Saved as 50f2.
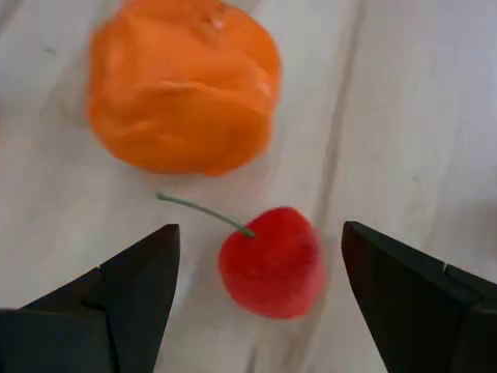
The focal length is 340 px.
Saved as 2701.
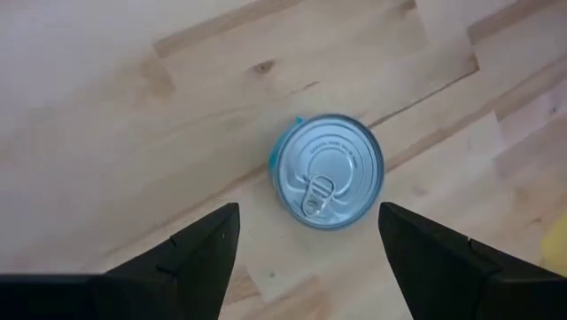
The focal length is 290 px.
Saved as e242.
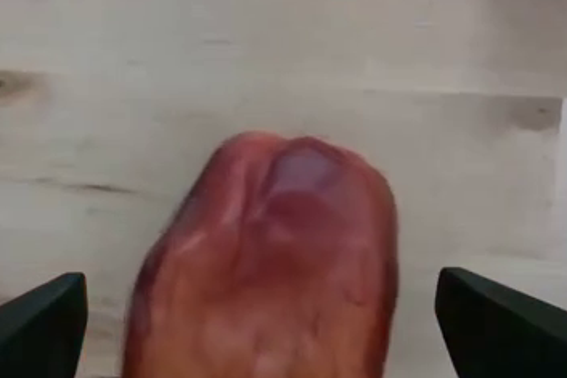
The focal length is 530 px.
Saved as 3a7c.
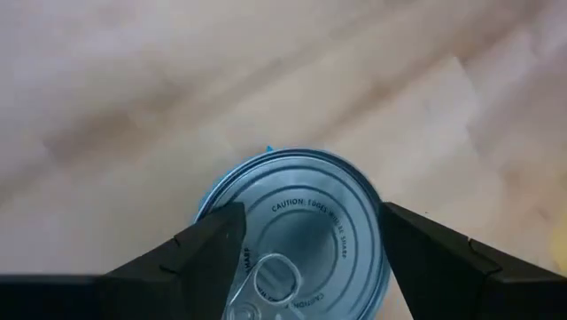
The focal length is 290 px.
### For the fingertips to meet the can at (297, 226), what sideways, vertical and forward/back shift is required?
0.6cm left, then 0.6cm down, then 0.1cm forward

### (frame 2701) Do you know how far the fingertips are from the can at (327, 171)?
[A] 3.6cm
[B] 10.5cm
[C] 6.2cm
B

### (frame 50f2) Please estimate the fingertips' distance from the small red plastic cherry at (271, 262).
0.8cm

